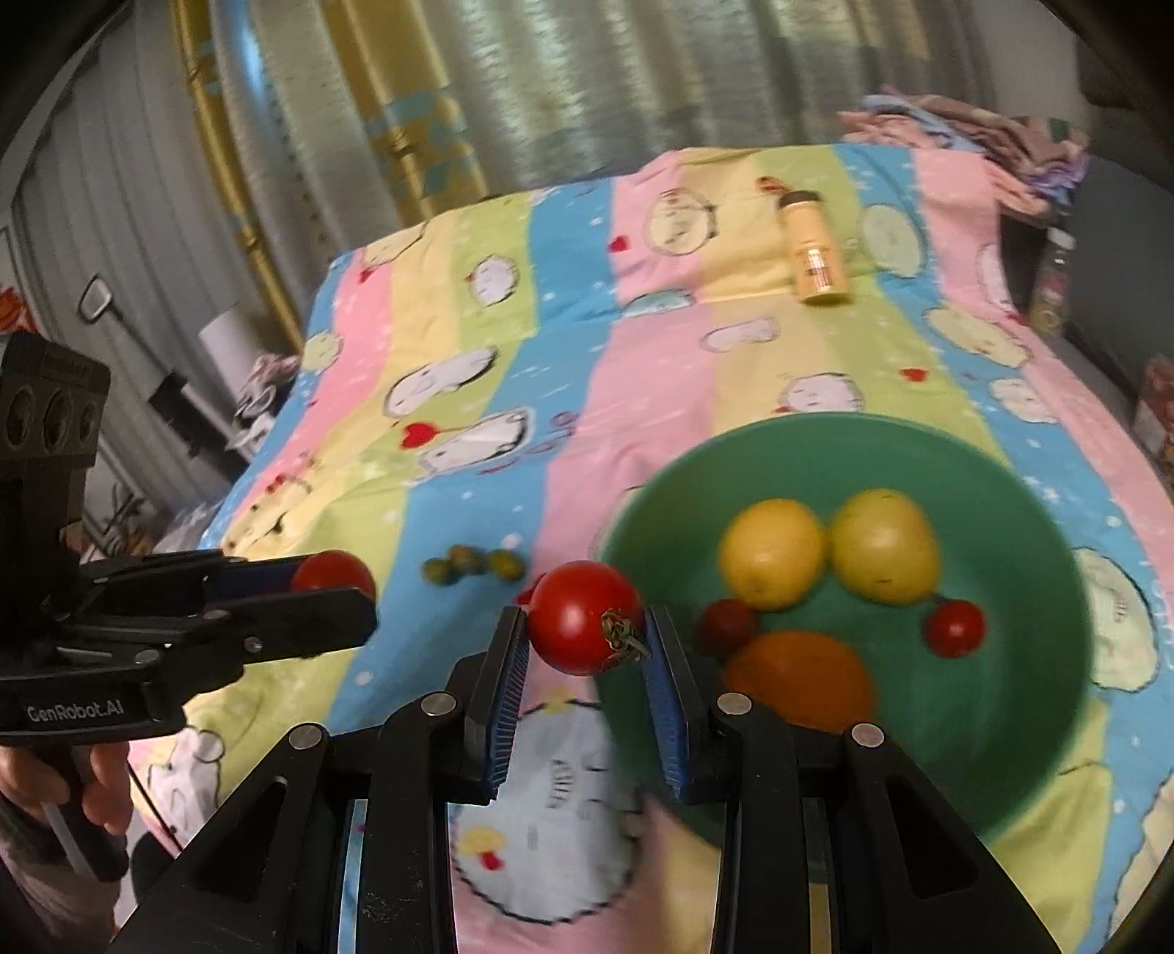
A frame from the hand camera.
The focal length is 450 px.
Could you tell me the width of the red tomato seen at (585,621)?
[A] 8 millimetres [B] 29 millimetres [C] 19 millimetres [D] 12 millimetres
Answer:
B
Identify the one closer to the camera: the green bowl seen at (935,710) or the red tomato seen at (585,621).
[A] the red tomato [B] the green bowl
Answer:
A
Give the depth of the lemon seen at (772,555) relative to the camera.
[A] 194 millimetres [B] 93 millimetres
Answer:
A
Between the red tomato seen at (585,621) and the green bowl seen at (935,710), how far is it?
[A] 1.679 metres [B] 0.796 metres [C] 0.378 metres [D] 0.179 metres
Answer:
D
